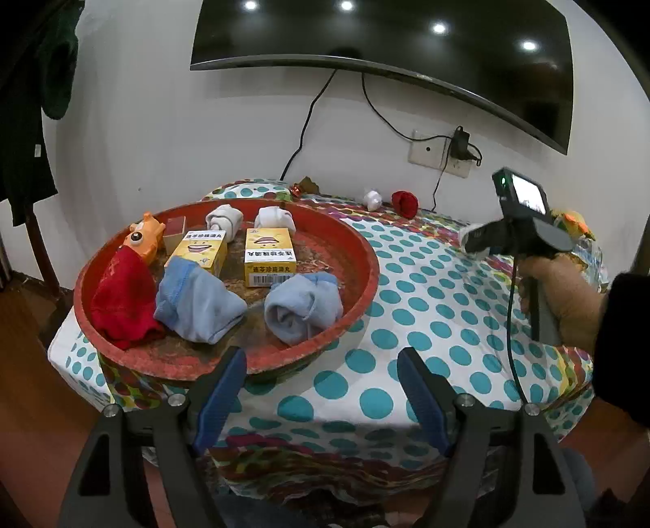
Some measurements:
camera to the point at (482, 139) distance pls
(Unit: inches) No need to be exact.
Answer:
18
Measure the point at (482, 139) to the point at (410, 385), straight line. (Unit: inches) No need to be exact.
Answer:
26
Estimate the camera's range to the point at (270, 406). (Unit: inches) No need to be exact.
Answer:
6
